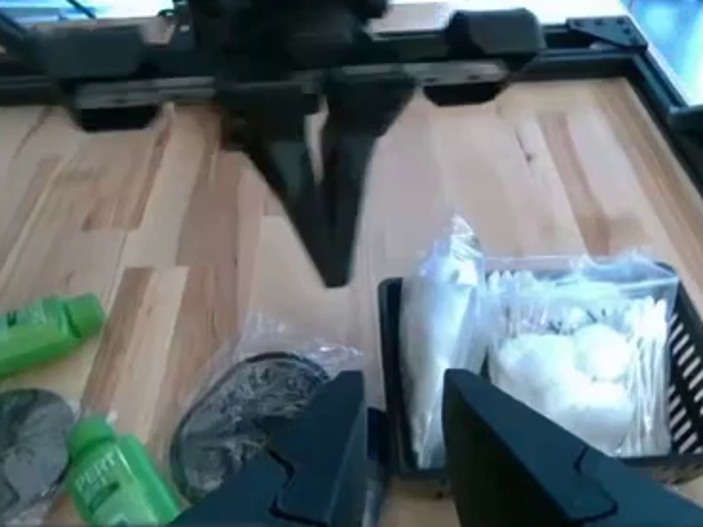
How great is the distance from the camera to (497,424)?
8.0 centimetres

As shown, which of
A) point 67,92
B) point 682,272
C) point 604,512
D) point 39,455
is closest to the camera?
point 604,512

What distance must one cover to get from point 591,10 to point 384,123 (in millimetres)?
498

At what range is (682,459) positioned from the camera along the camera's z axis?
0.249 meters

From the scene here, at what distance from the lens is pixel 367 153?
239 mm

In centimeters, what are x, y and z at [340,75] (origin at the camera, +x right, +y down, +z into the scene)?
(-0.4, -6.9, 23.2)

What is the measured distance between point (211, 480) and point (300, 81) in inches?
7.57

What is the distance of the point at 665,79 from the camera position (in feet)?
1.724

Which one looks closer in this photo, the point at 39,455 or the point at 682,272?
the point at 39,455

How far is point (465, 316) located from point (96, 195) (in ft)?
1.096

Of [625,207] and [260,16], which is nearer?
[260,16]

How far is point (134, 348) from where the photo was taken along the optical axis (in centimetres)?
37.0

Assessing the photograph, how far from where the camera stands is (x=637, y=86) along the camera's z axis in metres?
0.548

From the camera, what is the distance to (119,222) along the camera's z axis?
45.5 centimetres

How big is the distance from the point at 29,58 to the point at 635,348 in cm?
54.2

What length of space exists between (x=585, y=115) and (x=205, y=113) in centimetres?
32.9

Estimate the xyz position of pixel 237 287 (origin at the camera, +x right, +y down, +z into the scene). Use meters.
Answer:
(-0.073, 0.016, 0.402)

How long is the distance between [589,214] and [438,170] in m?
0.116

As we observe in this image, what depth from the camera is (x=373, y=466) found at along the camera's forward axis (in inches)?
11.15

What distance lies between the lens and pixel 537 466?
68mm

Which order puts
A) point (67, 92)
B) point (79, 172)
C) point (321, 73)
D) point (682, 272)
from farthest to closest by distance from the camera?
point (79, 172)
point (682, 272)
point (321, 73)
point (67, 92)

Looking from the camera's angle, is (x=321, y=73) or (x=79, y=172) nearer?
(x=321, y=73)

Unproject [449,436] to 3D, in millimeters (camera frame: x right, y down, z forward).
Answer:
(16, 27, 97)
